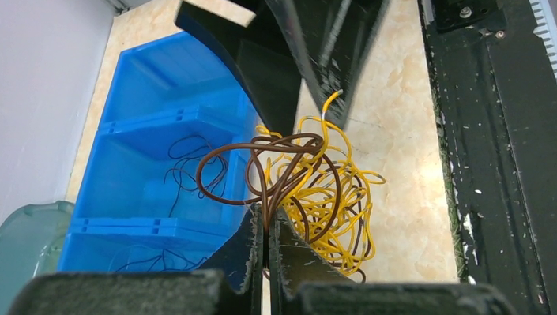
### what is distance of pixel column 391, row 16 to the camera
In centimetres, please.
Looks like 50.6 cm.

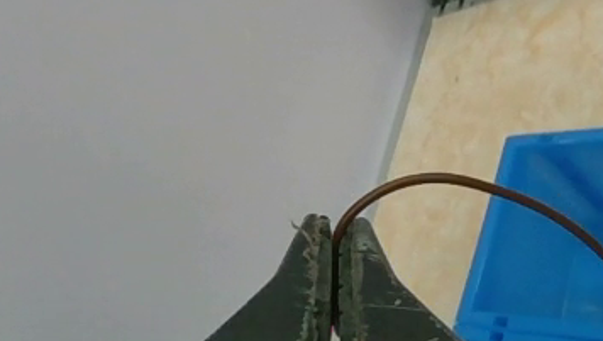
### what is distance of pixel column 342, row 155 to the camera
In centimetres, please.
Looks like 81.9 cm.

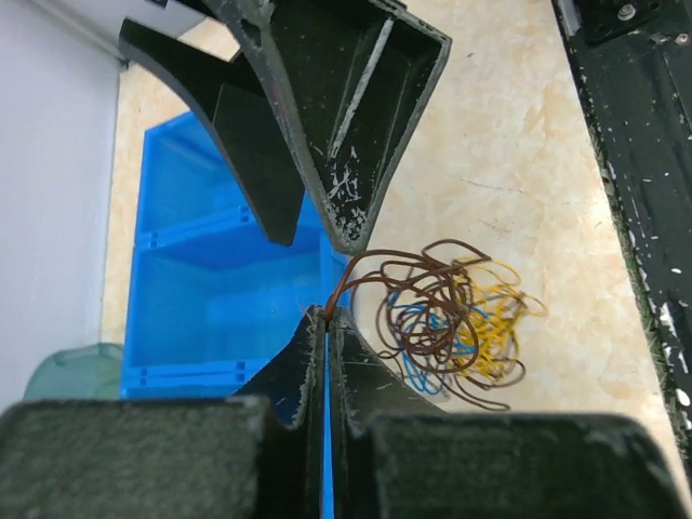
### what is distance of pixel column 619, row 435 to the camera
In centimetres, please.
Looks like 3.6 cm.

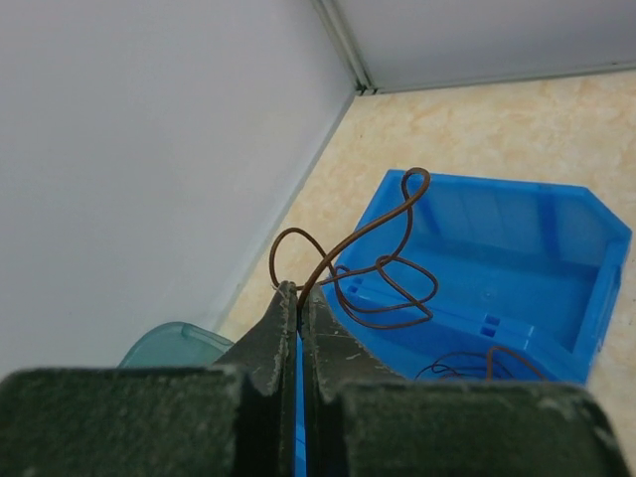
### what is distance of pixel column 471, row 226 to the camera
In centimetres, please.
Looks like 50.0 cm.

